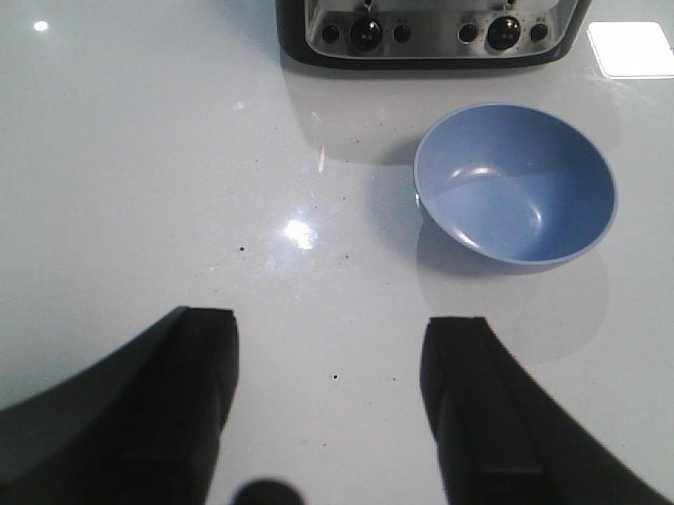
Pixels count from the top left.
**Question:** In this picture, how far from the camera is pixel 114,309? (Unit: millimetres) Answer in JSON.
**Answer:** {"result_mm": 354}

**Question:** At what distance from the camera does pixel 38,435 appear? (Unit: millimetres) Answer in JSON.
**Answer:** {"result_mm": 69}

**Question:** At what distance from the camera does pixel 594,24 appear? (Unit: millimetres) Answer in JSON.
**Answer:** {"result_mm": 512}

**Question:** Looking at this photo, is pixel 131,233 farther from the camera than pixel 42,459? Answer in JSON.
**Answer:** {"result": true}

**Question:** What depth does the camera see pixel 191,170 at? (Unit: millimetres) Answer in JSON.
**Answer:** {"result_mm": 415}

